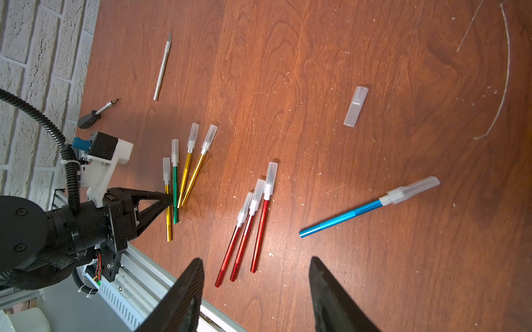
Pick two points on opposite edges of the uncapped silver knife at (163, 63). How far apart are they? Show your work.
Physical size ≈ 13.3 cm
Endpoints: (155, 100), (171, 32)
Apparent size = √((171 − 155)² + (100 − 32)²) = 70 px
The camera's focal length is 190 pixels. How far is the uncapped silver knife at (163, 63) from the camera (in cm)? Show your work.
Depth = focal length × physical size ÷ apparent size = 190 × 13.3 ÷ 70 = 36.1 cm
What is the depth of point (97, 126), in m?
0.495
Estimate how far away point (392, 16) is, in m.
0.202
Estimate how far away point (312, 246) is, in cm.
22.3
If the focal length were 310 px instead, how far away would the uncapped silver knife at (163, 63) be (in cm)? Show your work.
Depth = focal length × physical size ÷ apparent size = 310 × 13.3 ÷ 70 = 58.9 cm
